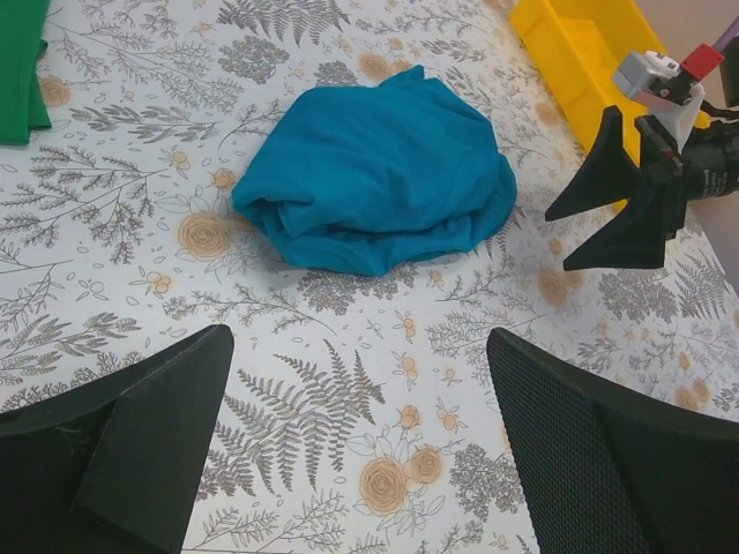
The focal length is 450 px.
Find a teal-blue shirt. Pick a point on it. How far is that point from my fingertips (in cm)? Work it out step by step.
Where the fingertips would meet: pixel (356, 336), depth ≈ 14.9 cm
Teal-blue shirt: pixel (371, 179), depth ≈ 36.1 cm
Ahead = object depth − fingertip depth = 36.1 − 14.9 = 21.2 cm
Right of the fingertips ≈ 1.0 cm
Down from the fingertips ≈ -9.9 cm
Total distance = √(ahead² + right² + down²) = √(21.2² + 1.0² + (-9.9)²) = 23.4 cm
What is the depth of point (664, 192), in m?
0.341
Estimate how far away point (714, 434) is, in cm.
6.3
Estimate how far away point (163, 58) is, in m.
0.395
